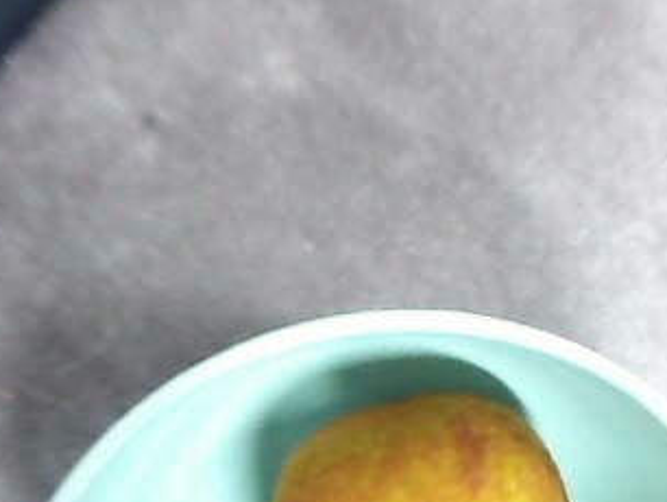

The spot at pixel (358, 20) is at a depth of 7.5 inches.
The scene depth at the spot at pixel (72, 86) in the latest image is 7.5 inches.
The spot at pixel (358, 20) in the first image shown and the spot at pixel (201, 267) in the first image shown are 2.2 inches apart.
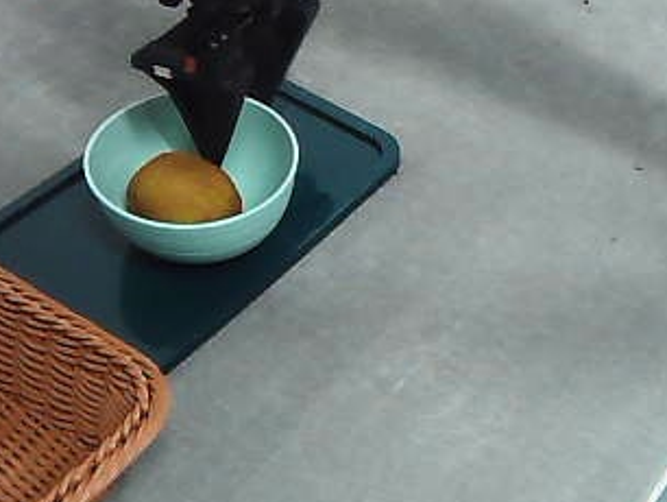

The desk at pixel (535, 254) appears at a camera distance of 23.9 inches.
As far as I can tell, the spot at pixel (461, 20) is 30.9 inches from the camera.
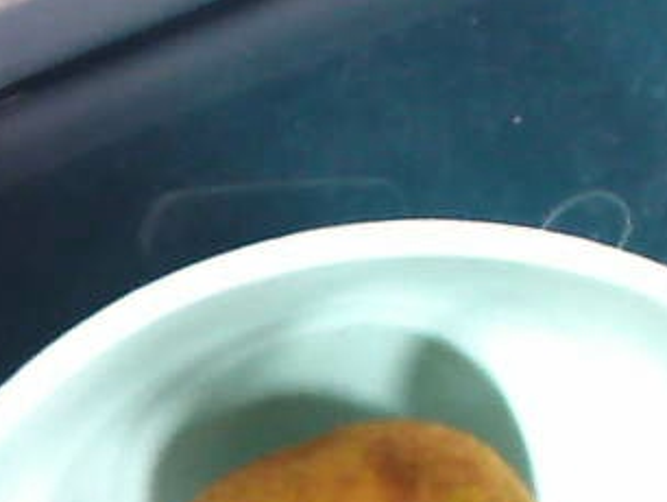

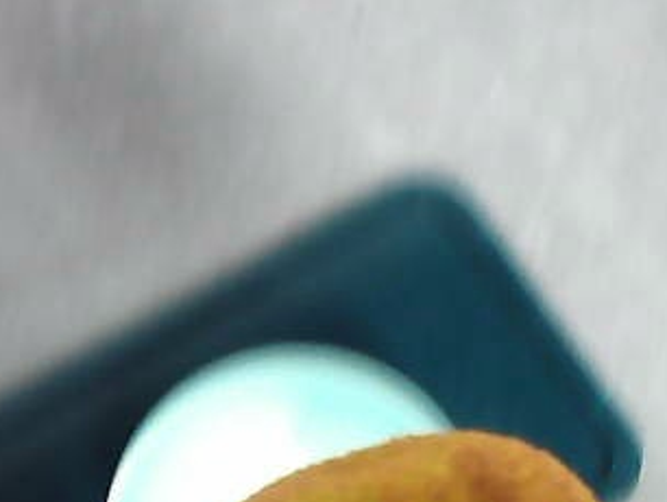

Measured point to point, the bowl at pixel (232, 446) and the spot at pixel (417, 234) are 4.8 inches apart.
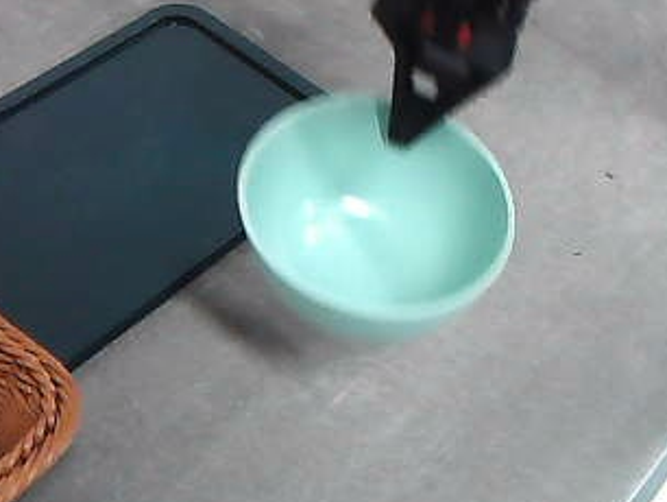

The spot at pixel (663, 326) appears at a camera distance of 21.6 inches.
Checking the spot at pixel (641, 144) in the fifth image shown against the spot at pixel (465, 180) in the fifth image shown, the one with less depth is the spot at pixel (465, 180) in the fifth image shown.
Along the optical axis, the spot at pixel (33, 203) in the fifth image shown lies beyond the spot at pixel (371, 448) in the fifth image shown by 3.0 inches.
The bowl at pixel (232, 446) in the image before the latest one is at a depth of 13.8 inches.
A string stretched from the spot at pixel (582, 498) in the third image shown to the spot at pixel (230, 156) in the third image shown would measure 2.9 inches.
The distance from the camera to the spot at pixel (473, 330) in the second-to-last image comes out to 15.8 inches.
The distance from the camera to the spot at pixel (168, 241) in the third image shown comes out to 6.1 inches.
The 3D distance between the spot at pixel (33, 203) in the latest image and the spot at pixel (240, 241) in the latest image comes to 4.4 inches.
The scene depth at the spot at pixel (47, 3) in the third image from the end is 6.1 inches.
